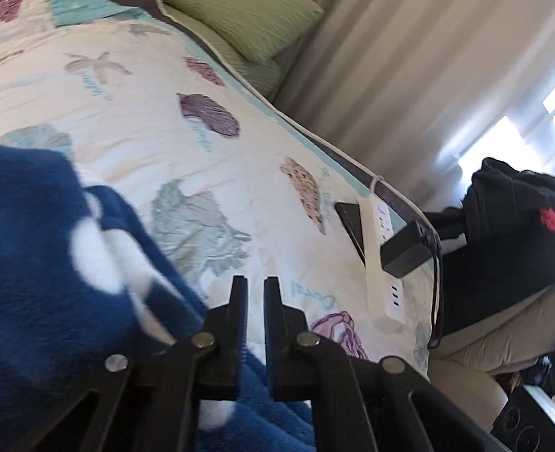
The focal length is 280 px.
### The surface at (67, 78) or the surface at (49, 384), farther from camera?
the surface at (67, 78)

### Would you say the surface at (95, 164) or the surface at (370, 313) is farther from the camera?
the surface at (370, 313)

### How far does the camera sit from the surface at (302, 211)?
377mm

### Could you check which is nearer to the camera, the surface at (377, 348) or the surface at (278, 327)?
the surface at (278, 327)

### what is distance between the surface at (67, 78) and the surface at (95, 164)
188mm

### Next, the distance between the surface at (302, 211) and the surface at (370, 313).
162mm

